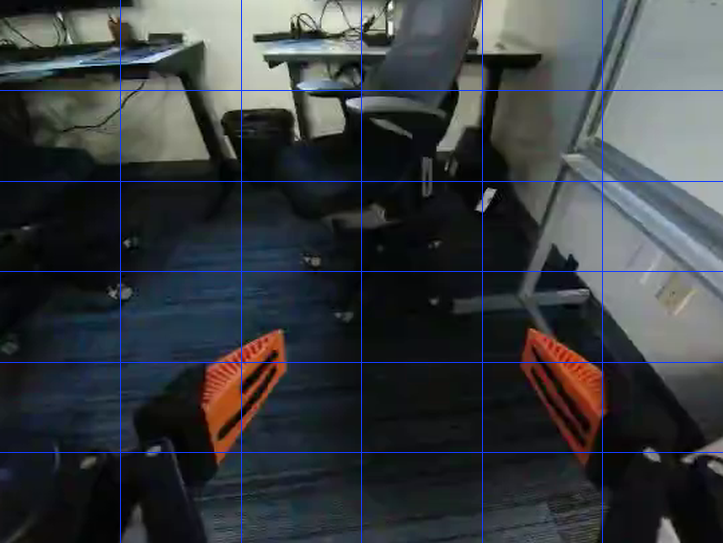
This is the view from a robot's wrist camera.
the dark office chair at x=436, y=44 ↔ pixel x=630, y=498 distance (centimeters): 106.9
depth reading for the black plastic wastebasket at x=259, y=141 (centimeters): 190.9
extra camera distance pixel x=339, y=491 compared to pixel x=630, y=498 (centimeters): 76.8
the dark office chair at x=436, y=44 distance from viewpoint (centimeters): 87.1
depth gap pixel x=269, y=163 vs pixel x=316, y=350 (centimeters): 83.2
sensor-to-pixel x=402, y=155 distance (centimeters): 107.1
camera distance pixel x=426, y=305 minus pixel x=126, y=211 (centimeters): -65.0
